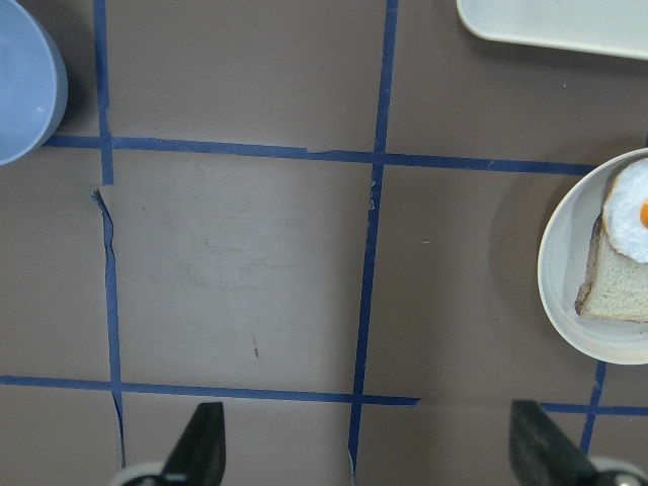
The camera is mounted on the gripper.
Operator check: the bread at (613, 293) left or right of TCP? right
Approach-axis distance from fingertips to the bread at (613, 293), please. 26.5 cm
